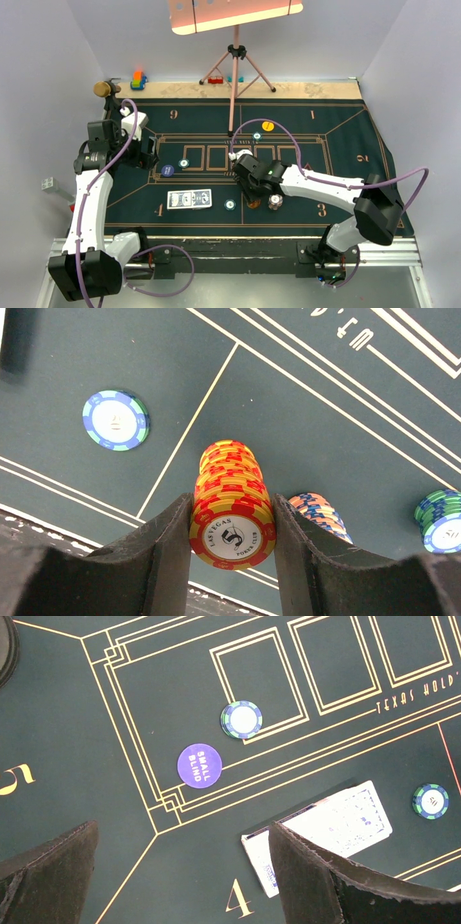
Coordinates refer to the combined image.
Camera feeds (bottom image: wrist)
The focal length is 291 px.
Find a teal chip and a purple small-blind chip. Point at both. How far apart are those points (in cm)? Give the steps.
Teal chip: pixel (241, 719), depth ≈ 30.2 cm
Purple small-blind chip: pixel (199, 766), depth ≈ 30.8 cm
Gap across the image ≈ 6.6 cm
Depth gap = 30.8 - 30.2 = 0.6 cm
Distance = sqrt(gap across the image^2 + depth gap^2) = sqrt(6.6^2 + 0.6^2) = 6.6 cm
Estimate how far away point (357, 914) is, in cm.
6.9
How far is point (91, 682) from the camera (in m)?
0.298
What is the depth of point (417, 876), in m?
0.336
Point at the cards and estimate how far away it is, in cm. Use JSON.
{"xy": [339, 822], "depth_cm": 30.7}
